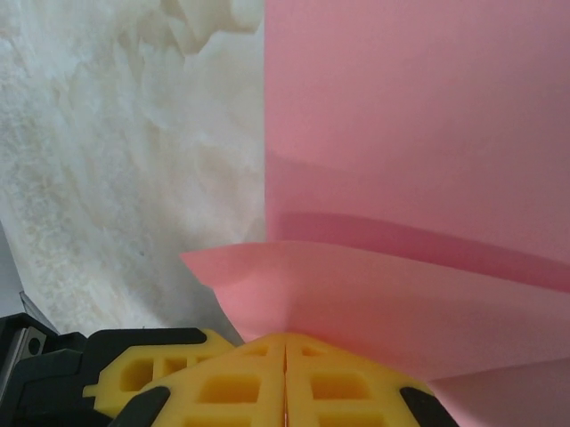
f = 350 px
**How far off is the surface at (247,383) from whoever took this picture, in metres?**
0.070 metres.

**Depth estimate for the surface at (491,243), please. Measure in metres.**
0.067 metres.

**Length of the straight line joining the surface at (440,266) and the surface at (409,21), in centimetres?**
4.9 centimetres.

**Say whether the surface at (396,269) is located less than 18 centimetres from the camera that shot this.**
Yes.

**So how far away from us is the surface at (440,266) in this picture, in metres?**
0.073 metres.

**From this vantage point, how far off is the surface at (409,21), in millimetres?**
67 millimetres.

